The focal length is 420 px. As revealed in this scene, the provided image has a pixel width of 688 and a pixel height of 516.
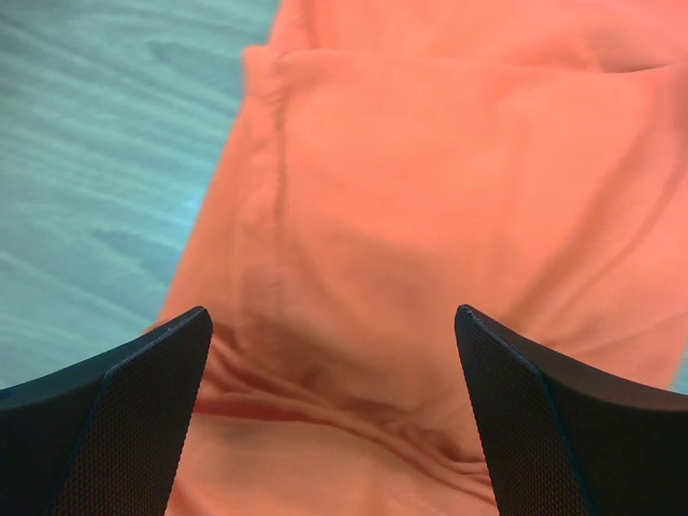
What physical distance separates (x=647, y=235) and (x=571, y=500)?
0.147m

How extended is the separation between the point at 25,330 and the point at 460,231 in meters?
0.211

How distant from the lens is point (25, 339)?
0.201 metres

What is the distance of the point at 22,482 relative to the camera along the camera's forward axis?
64 mm

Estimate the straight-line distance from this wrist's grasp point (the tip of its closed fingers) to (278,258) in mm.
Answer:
53

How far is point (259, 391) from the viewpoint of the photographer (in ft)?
0.618

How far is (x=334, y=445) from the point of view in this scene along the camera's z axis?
0.610 feet

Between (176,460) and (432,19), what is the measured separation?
7.86 inches

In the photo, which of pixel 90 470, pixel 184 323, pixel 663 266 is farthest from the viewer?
pixel 663 266

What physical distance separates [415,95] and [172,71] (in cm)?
11.5

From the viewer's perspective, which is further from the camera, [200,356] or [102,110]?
[102,110]

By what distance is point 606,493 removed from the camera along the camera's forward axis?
65mm

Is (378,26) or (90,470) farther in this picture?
(378,26)

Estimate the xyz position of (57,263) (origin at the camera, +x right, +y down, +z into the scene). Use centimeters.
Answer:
(-13.9, 0.2, 20.1)

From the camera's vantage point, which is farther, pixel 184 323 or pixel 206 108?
pixel 206 108

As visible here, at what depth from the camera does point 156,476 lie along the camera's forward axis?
10.7 cm

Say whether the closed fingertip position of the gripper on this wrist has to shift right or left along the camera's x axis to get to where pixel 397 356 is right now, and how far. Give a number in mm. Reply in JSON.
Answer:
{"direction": "right", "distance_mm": 28}

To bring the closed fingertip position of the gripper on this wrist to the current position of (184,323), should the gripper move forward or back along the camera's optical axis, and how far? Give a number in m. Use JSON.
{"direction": "back", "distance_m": 0.023}

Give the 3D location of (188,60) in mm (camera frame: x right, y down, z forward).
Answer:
(-75, -94, 198)

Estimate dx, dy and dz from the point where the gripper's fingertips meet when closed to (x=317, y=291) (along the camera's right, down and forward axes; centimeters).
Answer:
(-0.7, -0.5, 4.1)

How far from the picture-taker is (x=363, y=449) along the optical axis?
0.185 metres

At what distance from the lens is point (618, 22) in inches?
7.17

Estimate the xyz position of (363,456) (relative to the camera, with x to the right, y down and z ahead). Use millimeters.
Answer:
(7, 86, 185)

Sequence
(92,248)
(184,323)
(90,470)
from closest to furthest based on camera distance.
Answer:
(90,470) → (184,323) → (92,248)

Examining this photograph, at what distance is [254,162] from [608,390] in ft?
0.539

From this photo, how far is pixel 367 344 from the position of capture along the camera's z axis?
0.187 m
